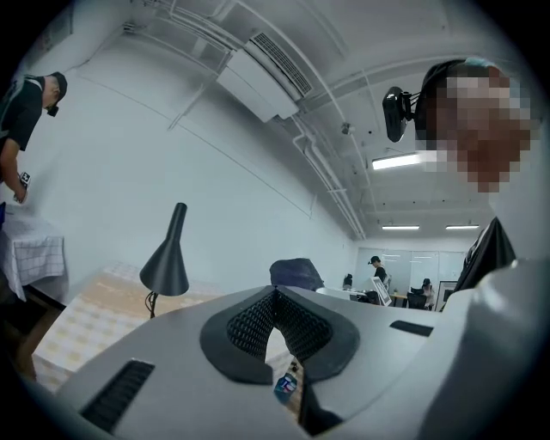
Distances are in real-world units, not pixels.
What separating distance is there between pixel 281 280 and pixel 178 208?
0.432 metres

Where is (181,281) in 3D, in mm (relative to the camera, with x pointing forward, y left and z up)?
(291, 252, -162)

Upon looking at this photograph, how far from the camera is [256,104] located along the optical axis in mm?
1319

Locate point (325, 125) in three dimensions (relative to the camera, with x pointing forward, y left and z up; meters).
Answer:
(2.056, -0.967, 1.859)

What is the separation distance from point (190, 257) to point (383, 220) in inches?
233.57

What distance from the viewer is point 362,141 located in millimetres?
2105

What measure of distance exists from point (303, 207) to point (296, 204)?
0.247m

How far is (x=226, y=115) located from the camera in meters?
1.382

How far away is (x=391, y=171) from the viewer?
2.470m

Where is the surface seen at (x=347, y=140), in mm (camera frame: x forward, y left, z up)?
(2218, -1504, 1685)

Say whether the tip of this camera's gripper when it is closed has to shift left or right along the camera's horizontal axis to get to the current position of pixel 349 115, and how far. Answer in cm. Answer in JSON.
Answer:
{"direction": "right", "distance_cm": 130.3}

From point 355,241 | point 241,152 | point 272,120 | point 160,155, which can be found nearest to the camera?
point 160,155

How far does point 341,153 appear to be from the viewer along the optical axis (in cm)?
247.3

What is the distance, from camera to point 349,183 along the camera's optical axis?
278.4 cm

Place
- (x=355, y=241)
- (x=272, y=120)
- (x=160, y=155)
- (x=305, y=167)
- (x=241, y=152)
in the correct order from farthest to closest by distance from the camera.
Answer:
1. (x=355, y=241)
2. (x=305, y=167)
3. (x=272, y=120)
4. (x=241, y=152)
5. (x=160, y=155)

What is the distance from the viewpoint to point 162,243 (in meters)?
0.314

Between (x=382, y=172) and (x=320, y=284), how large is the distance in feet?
12.615

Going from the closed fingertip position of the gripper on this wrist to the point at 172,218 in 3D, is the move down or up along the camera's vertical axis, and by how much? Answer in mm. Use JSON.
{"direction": "up", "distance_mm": 64}

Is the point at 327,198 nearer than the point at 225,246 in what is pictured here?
No

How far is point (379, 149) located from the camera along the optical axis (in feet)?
6.771

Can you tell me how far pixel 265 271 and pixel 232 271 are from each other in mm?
512

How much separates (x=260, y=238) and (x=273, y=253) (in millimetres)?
341

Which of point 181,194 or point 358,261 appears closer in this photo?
point 181,194

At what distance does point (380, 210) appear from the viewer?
3871 mm

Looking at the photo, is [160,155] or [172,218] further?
[160,155]

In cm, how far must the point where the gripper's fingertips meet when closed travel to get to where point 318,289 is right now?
10.4

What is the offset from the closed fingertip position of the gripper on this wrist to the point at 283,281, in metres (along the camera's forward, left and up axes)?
(0.073, -0.005, -0.035)
